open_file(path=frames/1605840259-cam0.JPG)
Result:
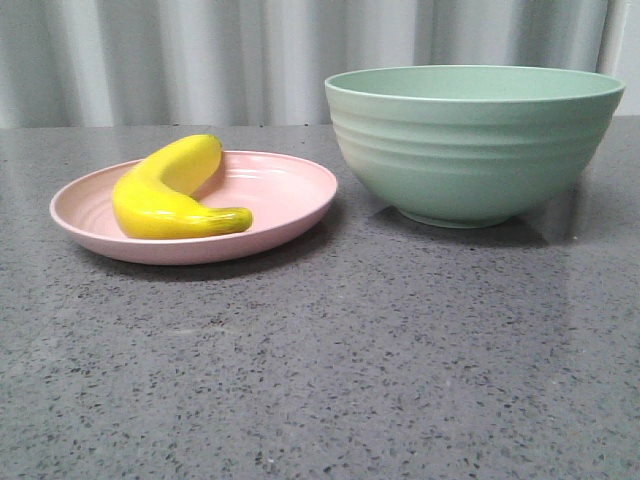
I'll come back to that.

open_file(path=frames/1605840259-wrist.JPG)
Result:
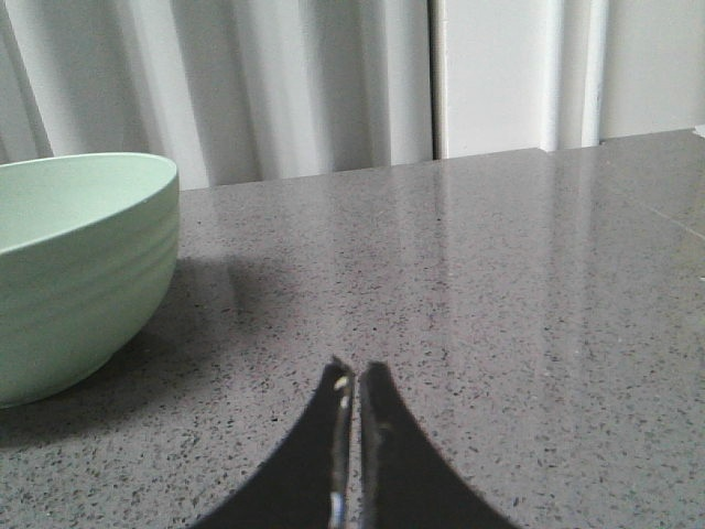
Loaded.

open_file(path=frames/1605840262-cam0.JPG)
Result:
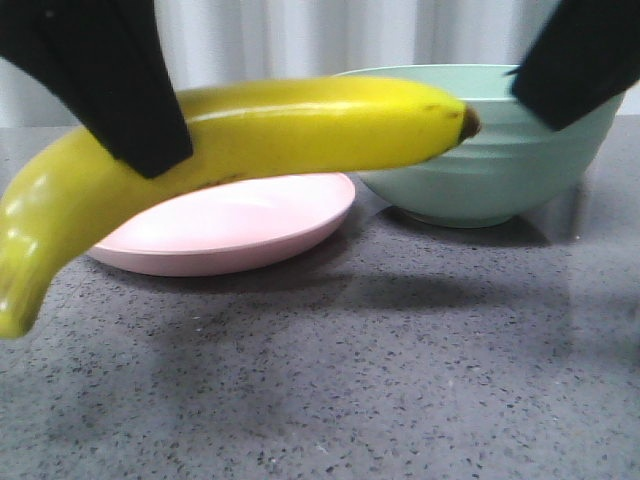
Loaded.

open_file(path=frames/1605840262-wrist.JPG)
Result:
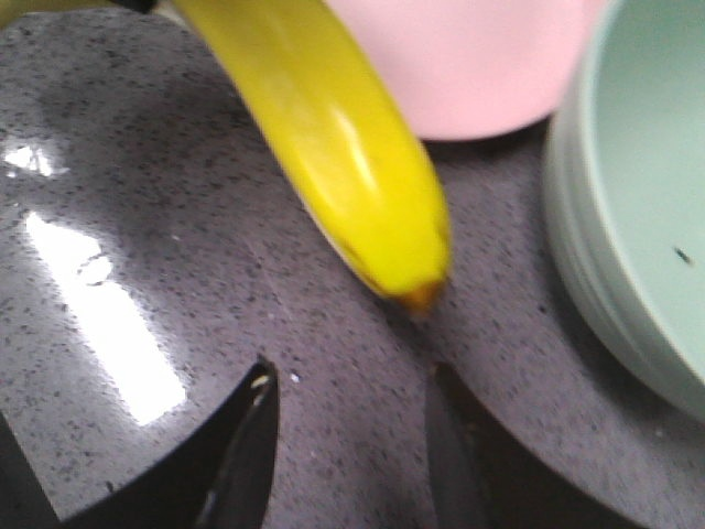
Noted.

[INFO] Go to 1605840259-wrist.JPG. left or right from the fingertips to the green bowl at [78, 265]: left
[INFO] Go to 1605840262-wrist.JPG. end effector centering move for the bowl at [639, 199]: 13.9 cm right and 0.2 cm up
